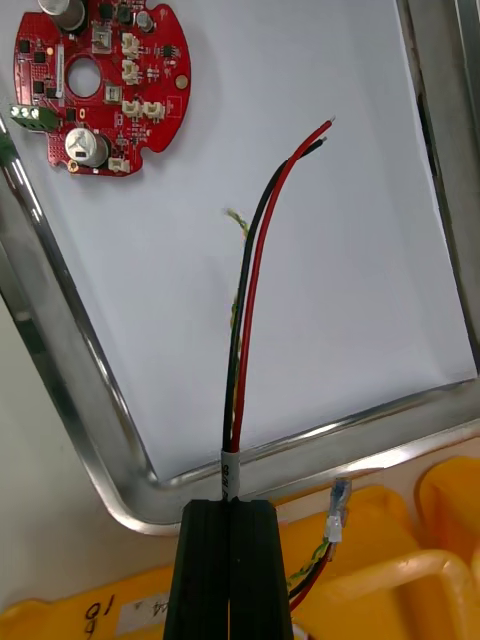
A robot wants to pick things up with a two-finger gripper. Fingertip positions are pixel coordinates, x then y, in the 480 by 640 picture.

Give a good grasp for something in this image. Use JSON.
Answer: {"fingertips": [[233, 348], [264, 280]]}

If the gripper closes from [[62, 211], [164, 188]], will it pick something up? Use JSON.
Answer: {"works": false, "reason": "misses"}

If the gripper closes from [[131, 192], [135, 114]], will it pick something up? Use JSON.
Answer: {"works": false, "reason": "slips"}

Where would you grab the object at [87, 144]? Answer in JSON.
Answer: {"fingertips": [[103, 112], [103, 190]]}

